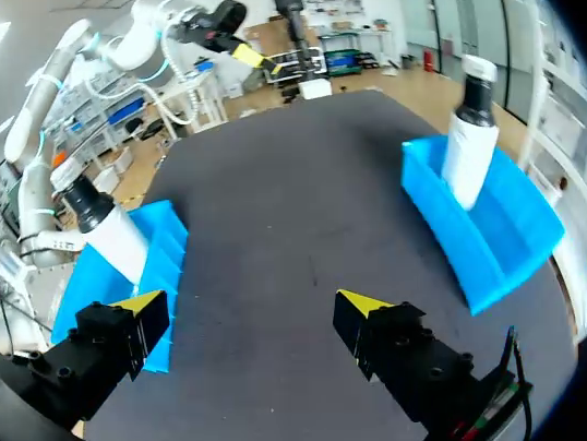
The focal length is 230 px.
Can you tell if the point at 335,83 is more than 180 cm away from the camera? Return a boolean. True
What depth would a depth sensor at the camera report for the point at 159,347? About 19 cm
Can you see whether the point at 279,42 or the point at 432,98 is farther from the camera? The point at 279,42
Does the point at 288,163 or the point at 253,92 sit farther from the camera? The point at 253,92
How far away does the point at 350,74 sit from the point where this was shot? About 324 cm
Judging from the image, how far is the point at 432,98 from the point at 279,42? About 250 cm
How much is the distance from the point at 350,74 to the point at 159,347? About 415 cm
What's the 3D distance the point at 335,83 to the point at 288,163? About 334 cm
